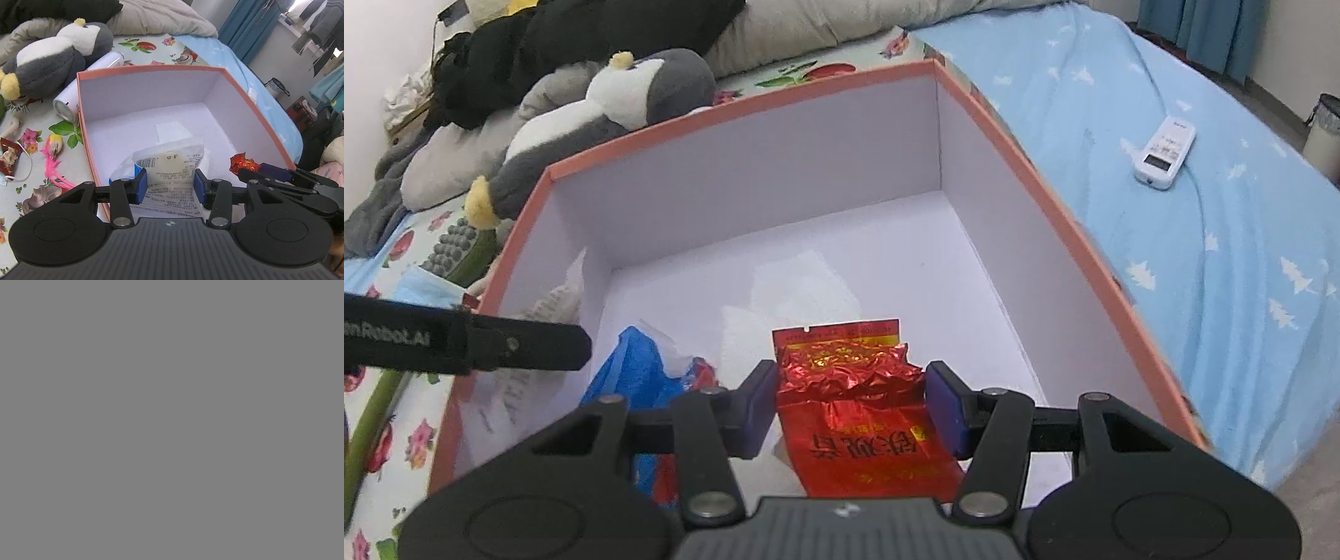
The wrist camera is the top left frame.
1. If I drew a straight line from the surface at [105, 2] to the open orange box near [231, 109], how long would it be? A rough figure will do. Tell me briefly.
Straight line: 467 mm.
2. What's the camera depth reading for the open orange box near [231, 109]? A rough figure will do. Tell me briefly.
Around 358 mm.
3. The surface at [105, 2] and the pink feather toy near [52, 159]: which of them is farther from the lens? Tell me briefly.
Farther: the surface at [105, 2]
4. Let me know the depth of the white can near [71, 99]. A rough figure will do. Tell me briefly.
Approximately 247 mm.
